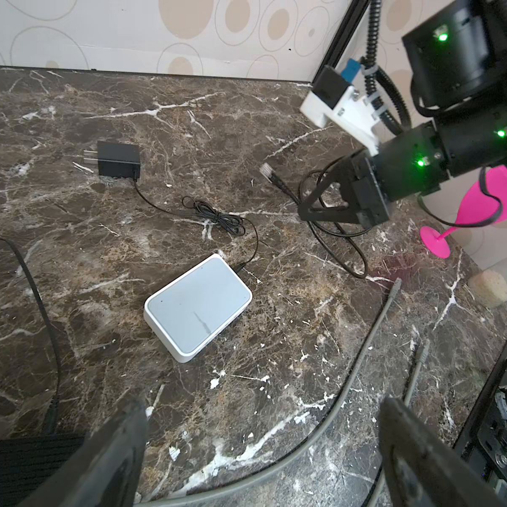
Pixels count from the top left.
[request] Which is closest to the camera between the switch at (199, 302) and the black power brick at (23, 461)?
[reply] The black power brick.
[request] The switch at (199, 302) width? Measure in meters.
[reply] 0.072 m.
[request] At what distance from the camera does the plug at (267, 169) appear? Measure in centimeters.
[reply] 49.8 cm.
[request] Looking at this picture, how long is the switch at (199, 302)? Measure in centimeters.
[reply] 10.6 cm.
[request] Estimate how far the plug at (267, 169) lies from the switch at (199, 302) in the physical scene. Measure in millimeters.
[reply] 281 mm.
